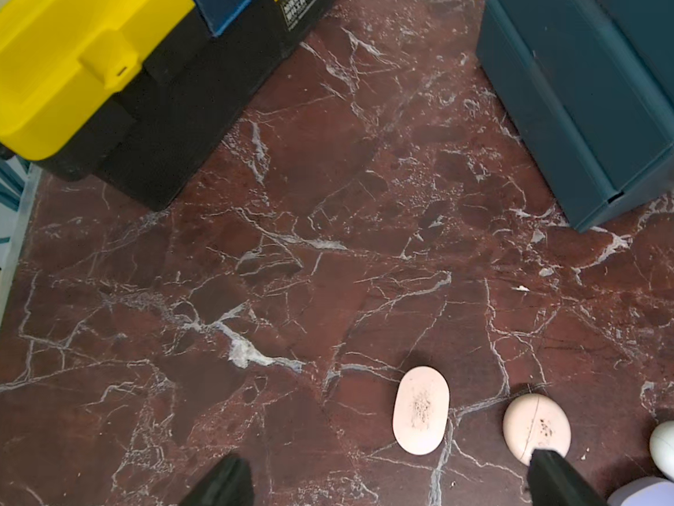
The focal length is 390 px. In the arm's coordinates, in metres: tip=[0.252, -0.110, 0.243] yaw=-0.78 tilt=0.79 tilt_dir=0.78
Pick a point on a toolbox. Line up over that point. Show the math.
Toolbox: pixel (14, 22)
Where the gripper would land: (385, 410)
Gap right in the image ≈ -0.206 m
Gap up in the image ≈ 0.196 m
Image right, in the arm's axes = (cos(yaw), sin(yaw)) = (cos(-0.78), sin(-0.78)) = (0.711, -0.703)
Image up, in the arm's axes = (-sin(yaw), cos(yaw)) = (0.703, 0.711)
Move = gap right × image right + gap up × image up = -0.206 × (0.711, -0.703) + 0.196 × (0.703, 0.711) = (-0.009, 0.284) m
Goal = tip + move = (0.252, -0.110) + (-0.009, 0.284) = (0.243, 0.174) m
Length of the move = √((-0.009)² + 0.284²) = 0.284 m
Lined up before the move (within 0.02 m)? 0.284 ≥ 0.02, so no
